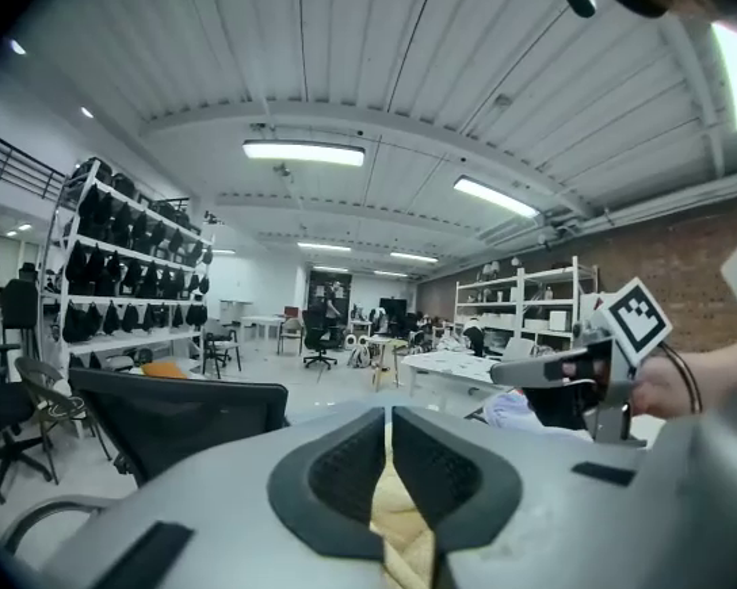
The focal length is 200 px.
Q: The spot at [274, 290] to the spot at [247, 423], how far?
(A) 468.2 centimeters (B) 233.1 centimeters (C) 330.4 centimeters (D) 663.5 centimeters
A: (A)
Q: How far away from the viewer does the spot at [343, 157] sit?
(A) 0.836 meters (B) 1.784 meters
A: (B)
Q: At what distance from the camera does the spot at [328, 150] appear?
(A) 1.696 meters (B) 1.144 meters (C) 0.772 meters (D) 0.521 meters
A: (A)
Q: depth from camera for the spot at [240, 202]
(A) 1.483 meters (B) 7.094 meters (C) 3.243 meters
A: (C)
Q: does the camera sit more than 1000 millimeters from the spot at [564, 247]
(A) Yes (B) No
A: (A)
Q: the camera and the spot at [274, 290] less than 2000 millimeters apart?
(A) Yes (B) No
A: (B)
